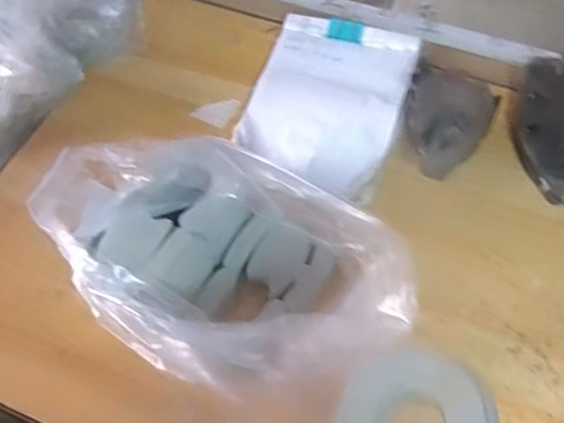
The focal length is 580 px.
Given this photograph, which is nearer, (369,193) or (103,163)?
(103,163)

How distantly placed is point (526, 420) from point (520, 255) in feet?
0.59

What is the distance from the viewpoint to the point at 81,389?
24.53 inches

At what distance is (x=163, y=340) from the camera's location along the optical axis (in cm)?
50.7

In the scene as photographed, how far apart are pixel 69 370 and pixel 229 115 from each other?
370mm

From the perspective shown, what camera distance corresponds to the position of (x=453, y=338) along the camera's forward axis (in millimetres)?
596

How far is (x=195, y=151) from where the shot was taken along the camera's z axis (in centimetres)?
59.7

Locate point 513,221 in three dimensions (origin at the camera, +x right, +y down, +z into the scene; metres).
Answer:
(0.271, 0.011, 0.663)

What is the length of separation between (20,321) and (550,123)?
2.212ft

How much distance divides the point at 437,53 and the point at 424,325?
404mm

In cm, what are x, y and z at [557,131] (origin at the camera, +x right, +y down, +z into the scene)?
(34.5, -10.1, 70.6)

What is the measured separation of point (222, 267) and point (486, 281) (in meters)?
0.29

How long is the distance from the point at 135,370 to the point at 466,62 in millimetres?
581

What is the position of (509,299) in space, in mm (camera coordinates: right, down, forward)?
(249, 96, 620)

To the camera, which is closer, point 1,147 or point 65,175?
point 65,175

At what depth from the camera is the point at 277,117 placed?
2.470ft

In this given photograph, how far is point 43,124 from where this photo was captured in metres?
0.78

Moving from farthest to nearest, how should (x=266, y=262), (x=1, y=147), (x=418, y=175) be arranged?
(x=1, y=147)
(x=418, y=175)
(x=266, y=262)

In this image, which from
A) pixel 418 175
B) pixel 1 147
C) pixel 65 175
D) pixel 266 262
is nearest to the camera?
pixel 65 175

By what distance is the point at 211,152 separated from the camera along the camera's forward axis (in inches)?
23.70

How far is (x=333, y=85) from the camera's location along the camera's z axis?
772 mm

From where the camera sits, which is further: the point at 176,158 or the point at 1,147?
the point at 1,147

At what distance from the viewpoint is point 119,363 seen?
63.0cm
